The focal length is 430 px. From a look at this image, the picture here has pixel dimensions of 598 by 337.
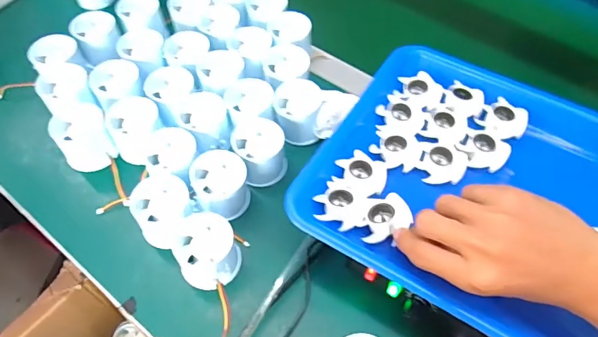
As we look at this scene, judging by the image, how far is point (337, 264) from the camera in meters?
0.404

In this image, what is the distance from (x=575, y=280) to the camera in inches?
10.46

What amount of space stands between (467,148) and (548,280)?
0.157 meters

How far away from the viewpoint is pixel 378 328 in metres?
0.381

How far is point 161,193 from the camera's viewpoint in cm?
41.0

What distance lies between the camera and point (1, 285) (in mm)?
1043

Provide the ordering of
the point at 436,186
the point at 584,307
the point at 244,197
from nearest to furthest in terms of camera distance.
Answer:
the point at 584,307, the point at 436,186, the point at 244,197

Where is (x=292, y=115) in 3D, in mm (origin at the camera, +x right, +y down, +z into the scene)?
(-7, -58, 473)

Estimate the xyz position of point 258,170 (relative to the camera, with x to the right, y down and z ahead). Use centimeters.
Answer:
(-4.0, 0.2, 42.7)

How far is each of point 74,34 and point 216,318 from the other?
38.8 cm

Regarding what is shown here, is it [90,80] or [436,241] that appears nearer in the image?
[436,241]

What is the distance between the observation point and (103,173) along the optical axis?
1.534 ft

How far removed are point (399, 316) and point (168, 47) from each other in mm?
394

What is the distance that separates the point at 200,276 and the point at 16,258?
0.928 m

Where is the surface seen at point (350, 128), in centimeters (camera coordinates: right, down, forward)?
(4.8, -3.8, 40.5)

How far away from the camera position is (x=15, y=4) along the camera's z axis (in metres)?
0.624

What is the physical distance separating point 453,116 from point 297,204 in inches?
7.29

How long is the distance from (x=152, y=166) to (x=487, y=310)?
0.324 m

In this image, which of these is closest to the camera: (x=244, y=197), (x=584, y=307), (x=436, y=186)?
(x=584, y=307)

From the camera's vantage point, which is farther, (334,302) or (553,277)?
(334,302)

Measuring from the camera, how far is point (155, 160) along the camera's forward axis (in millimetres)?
432

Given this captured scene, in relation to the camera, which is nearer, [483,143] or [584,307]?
[584,307]

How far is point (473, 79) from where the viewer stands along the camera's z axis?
445mm
